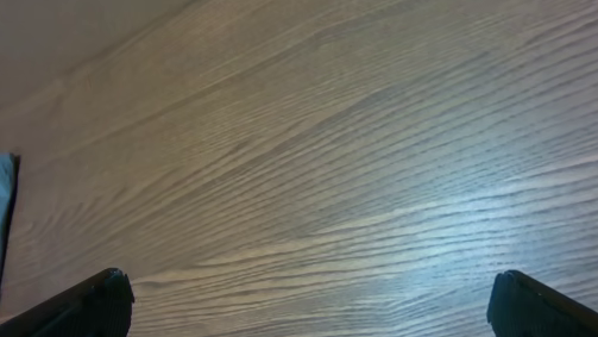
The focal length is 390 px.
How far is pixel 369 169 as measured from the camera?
1.197 feet

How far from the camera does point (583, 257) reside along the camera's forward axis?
0.899 feet

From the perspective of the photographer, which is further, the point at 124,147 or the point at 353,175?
the point at 124,147

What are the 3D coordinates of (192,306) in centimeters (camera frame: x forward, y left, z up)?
(41.2, 11.1, -14.3)

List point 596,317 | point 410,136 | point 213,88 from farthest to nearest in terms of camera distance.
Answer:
point 213,88 → point 410,136 → point 596,317

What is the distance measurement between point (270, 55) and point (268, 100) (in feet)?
0.198

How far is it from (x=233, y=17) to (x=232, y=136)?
0.566ft

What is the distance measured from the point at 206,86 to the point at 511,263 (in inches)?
15.29

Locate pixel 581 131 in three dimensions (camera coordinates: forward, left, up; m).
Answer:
(0.294, -0.223, 0.029)

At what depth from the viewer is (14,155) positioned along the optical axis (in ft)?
2.124

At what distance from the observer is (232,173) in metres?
0.436

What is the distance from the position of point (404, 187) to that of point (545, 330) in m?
0.275

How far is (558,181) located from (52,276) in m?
0.587

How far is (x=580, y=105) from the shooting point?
29.9 centimetres

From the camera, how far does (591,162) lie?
286mm

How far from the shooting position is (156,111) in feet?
1.710

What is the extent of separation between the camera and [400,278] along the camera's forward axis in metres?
0.327

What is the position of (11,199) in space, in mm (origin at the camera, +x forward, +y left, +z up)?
(602, 440, -47)

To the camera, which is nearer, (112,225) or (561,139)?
(561,139)

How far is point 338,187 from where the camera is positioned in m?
0.374

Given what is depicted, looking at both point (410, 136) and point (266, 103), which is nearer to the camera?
point (410, 136)

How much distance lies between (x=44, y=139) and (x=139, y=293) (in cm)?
34.1

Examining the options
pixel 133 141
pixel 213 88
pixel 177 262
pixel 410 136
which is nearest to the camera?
pixel 410 136
